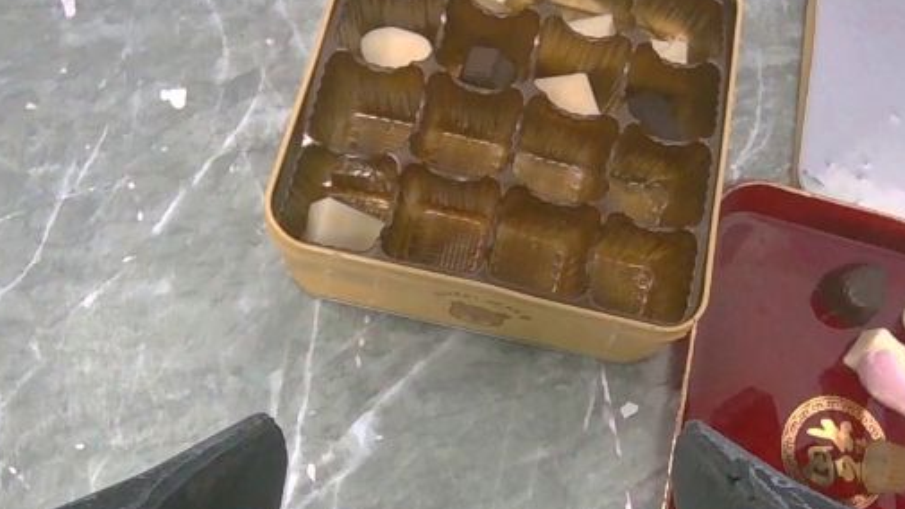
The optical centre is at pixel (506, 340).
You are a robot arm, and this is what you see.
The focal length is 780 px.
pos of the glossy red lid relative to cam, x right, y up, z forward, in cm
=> (12.6, 1.1, 38.0)
